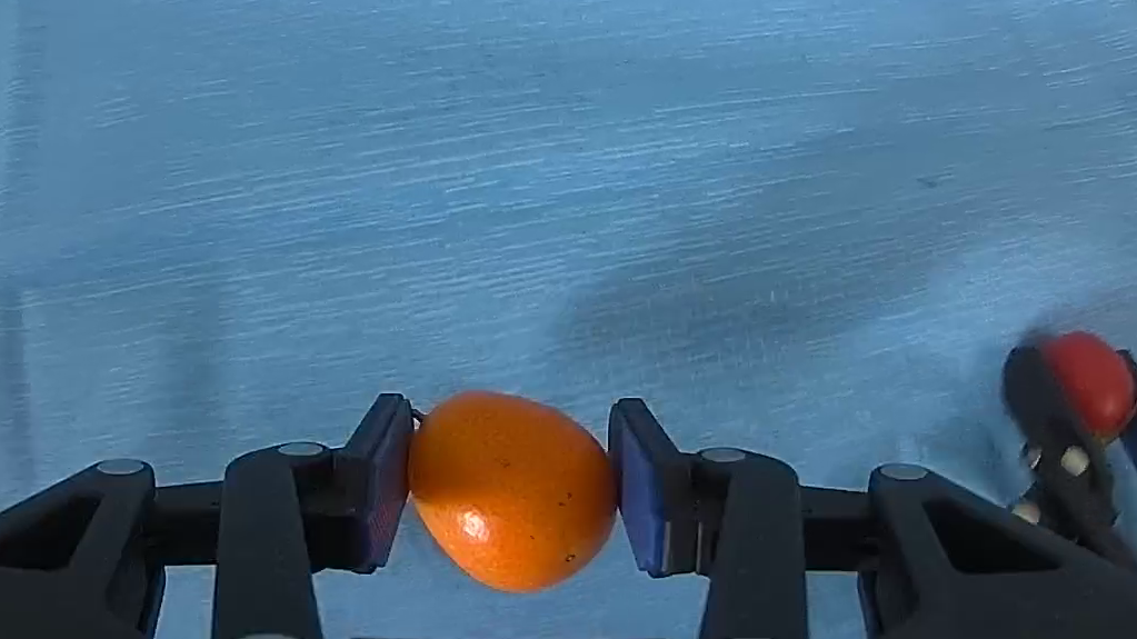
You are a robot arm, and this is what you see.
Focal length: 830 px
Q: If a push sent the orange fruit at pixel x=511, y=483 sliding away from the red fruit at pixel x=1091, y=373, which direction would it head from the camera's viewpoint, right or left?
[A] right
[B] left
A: B
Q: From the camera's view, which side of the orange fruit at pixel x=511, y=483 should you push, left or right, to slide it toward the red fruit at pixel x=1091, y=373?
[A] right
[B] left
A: B
